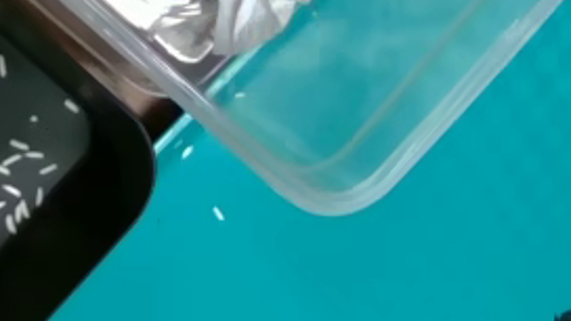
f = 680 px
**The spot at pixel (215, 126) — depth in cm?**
approx. 15.6 centimeters

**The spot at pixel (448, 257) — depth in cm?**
approx. 33.2 centimeters

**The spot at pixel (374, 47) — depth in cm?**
approx. 26.9 centimeters

